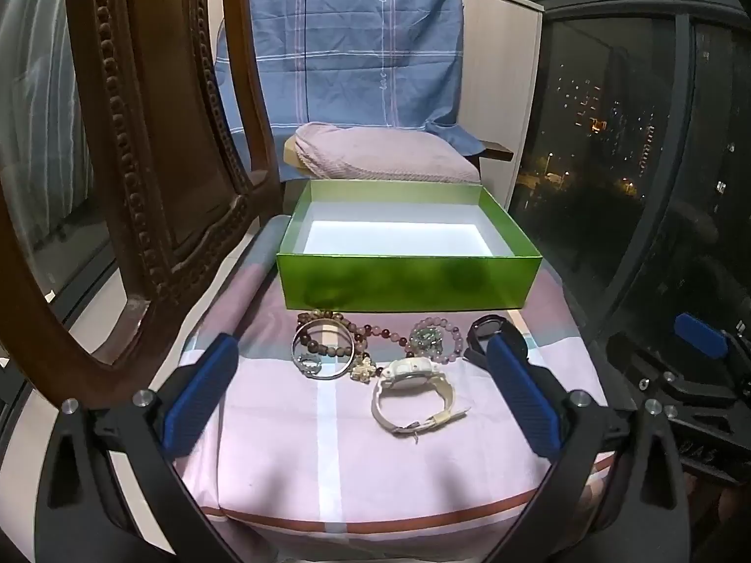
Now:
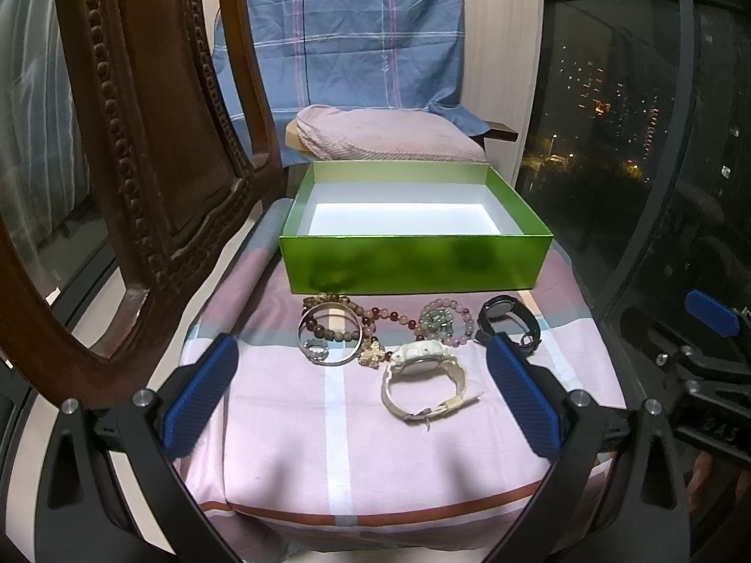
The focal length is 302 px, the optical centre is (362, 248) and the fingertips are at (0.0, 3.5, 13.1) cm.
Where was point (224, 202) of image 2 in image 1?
[223, 217]
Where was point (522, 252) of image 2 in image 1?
[512, 273]
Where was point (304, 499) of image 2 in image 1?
[296, 506]
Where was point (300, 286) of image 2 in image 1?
[295, 302]
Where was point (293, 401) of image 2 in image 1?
[286, 412]
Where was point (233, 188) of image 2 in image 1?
[232, 204]
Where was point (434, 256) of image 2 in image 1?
[425, 276]
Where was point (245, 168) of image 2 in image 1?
[245, 185]
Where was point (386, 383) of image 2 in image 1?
[376, 398]
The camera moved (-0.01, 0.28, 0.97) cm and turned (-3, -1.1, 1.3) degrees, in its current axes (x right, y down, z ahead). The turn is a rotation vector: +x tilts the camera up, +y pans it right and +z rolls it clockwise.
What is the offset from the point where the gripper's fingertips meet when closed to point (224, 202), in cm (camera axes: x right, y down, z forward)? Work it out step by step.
Same point in image 1: (223, 217)
Lens distortion: small
Corrected for the turn = (223, 217) rotated by (3, 1.1, -1.3) degrees = (228, 204)
Parallax in x = 228 - 224 = 4 px, too small to triangulate
Depth ≈ 27.6 cm
Right of the camera ≈ -13.7 cm
Down from the camera ≈ -4.7 cm
Offset = (right, down, depth) - fingertips = (-13.7, -4.7, 27.6) - (0.0, 3.5, 13.1) = (-13.7, -8.2, 14.5) cm
Is that point where the fingertips would close? no
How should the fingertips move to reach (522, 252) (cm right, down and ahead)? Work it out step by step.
Same point in image 1: (512, 273)
Lens distortion: too large to triangulate
Depth ≈ 27.7 cm
Right of the camera ≈ 16.3 cm
Down from the camera ≈ 0.4 cm
Offset = (right, down, depth) - fingertips = (16.3, 0.4, 27.7) - (0.0, 3.5, 13.1) = (16.3, -3.1, 14.6) cm
Is that point where the fingertips would close? no
